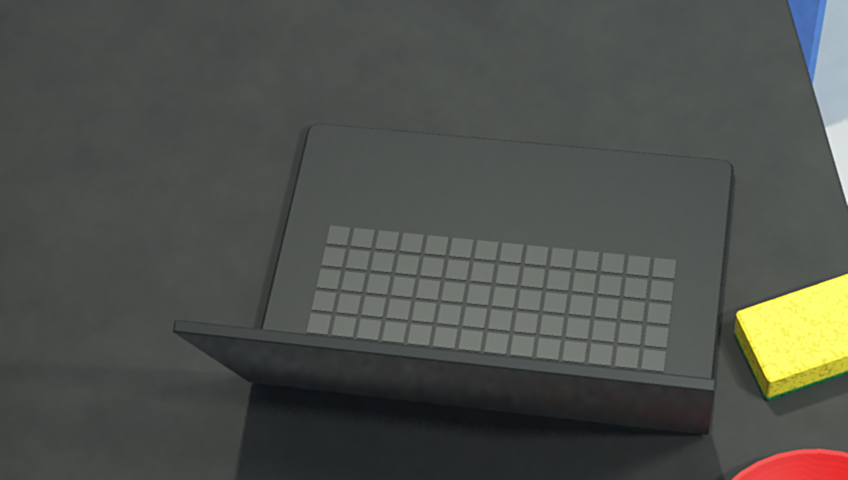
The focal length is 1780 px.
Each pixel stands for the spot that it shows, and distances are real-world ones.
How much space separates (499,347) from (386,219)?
0.141 m

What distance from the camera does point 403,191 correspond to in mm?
1368

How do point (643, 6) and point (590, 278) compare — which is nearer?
point (590, 278)

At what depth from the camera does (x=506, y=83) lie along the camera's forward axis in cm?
142.4

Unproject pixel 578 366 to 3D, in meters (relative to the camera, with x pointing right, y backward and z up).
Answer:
(0.093, -1.065, -0.076)

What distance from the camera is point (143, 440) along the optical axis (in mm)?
1296

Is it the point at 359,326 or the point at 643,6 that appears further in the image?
the point at 643,6

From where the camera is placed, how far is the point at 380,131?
139.8cm

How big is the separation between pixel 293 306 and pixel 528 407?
205mm

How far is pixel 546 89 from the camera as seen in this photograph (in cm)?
141.8

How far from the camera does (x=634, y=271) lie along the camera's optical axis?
4.311 feet

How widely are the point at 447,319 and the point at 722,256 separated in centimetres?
20.9

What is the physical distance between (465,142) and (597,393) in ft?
1.066

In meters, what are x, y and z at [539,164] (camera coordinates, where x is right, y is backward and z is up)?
(0.089, -1.369, 0.058)

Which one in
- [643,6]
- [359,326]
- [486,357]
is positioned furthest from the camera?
[643,6]

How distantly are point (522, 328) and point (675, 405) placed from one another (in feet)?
0.645

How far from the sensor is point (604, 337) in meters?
1.289

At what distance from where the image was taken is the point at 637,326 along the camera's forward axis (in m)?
1.291

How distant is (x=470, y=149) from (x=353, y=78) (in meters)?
0.126

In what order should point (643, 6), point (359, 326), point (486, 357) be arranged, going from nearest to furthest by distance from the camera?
point (486, 357) → point (359, 326) → point (643, 6)

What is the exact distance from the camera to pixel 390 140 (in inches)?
54.84

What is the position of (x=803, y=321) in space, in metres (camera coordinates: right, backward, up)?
(0.268, -1.255, -0.058)
